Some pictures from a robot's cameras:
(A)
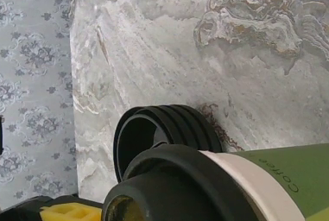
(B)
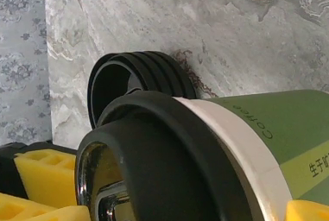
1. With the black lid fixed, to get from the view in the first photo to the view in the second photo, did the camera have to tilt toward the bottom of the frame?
yes
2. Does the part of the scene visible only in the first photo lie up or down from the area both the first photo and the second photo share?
up
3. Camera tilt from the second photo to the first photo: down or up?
up
